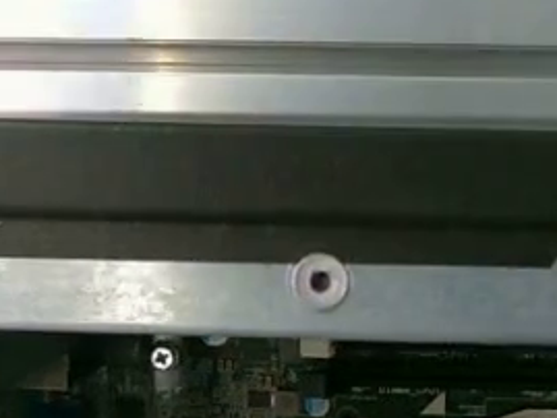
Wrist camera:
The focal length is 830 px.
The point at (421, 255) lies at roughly 7.1 centimetres from the camera.
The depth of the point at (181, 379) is 22.6 centimetres.
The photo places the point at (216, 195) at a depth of 7.2 centimetres.
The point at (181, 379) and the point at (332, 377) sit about 4.1 centimetres from each other.
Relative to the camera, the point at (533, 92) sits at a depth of 23.7 centimetres.
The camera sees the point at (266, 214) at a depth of 7.2 centimetres.
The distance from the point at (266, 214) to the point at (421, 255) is 1.4 centimetres.
